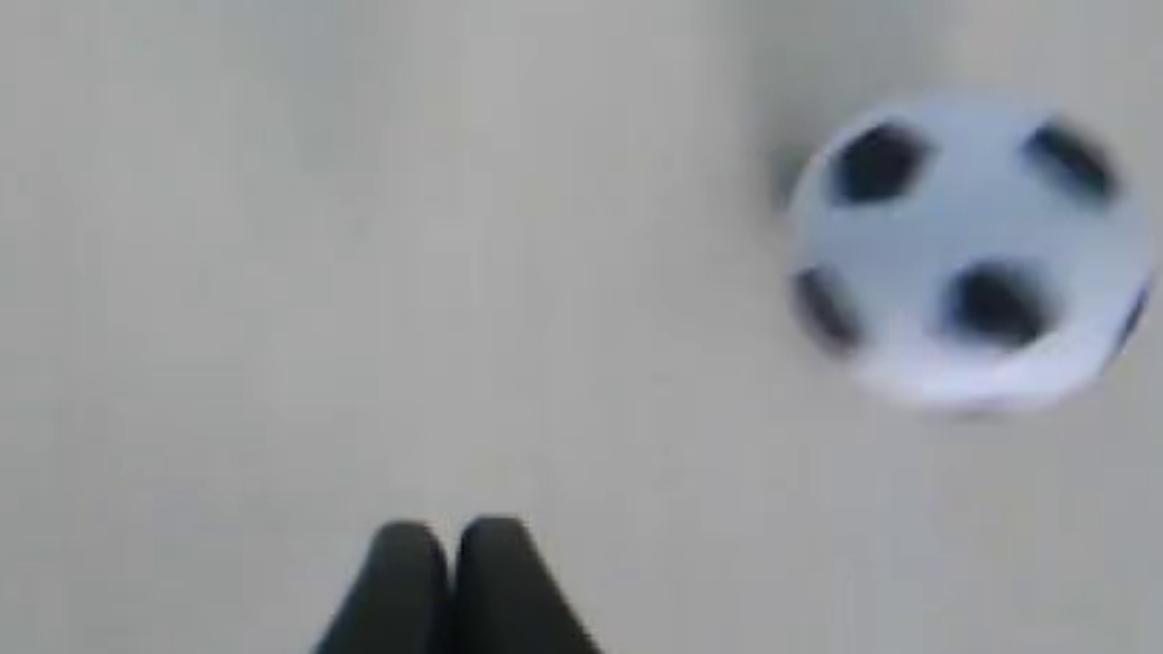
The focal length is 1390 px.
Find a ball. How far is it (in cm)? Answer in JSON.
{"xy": [974, 253], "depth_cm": 16.4}
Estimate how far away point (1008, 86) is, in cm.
17.0
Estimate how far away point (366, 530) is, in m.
0.143
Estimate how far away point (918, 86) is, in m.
0.165
